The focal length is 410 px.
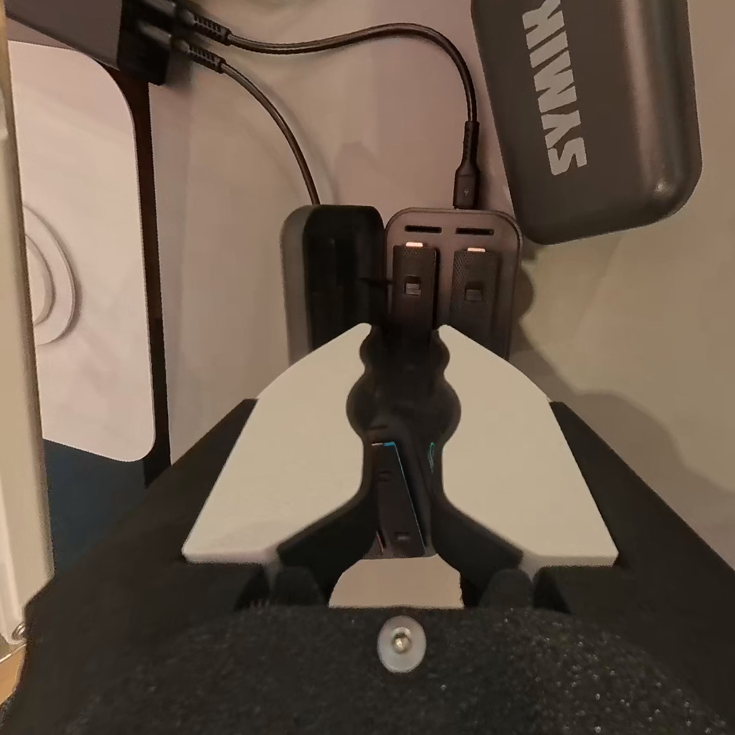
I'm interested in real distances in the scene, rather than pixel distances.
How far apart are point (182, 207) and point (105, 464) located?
18.8 cm

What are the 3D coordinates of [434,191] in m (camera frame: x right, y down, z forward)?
(0.031, -0.079, 0.178)

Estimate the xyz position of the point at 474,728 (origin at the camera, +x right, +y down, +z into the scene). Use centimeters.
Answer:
(1.1, 3.7, 4.2)

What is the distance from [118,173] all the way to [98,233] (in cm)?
3.5

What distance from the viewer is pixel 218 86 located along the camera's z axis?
7.51 inches

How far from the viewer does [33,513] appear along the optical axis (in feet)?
0.524

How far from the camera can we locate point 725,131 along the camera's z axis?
13.9cm

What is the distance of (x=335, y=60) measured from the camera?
172mm

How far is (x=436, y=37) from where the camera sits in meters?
0.153

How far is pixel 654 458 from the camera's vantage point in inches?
7.45

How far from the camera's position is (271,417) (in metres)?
0.091

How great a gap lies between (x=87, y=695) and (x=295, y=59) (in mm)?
211

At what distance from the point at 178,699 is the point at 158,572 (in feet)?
0.065

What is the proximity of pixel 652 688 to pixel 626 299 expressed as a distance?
0.540 feet

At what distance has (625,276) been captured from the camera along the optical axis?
166mm

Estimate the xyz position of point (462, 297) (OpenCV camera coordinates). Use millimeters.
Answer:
(35, -25, 140)

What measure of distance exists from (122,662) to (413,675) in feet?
0.116

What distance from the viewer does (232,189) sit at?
0.677 ft
